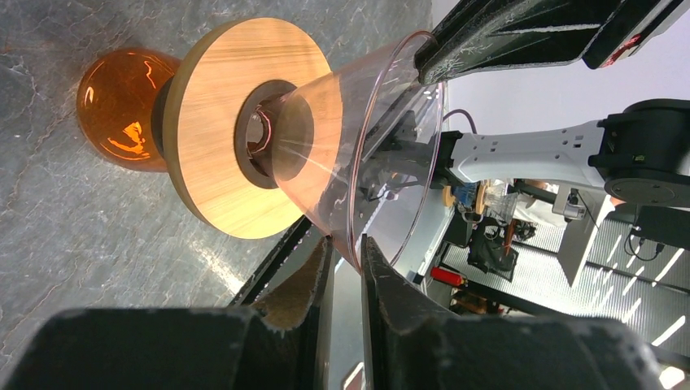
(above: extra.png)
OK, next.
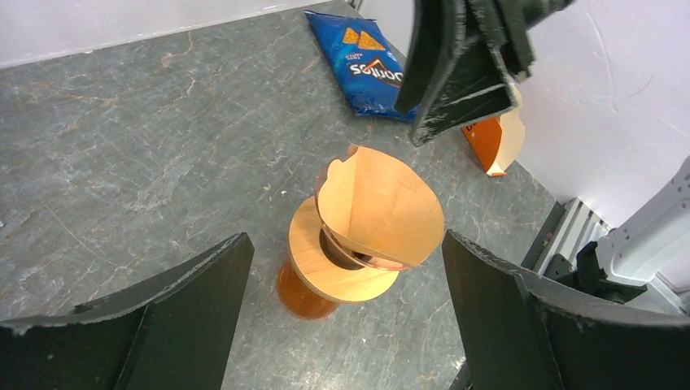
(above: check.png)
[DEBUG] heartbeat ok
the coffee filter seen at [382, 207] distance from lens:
33.5 centimetres
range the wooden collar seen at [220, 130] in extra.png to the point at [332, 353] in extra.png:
58.2 centimetres
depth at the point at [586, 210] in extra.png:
100.5 centimetres
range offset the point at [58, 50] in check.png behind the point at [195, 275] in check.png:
40.0 centimetres
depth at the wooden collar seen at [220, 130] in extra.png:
16.4 centimetres
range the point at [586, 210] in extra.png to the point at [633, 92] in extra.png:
45.9 centimetres
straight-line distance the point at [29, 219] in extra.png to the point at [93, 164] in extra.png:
5.1 centimetres
